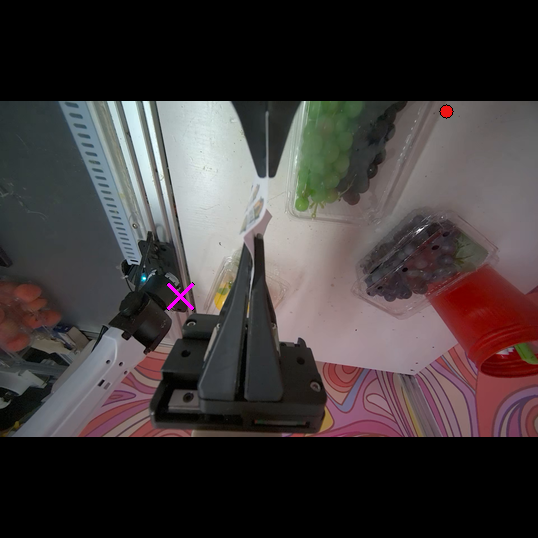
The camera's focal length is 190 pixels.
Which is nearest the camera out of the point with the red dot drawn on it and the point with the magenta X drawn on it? the point with the red dot drawn on it
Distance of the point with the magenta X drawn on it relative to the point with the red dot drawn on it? 54.7 centimetres
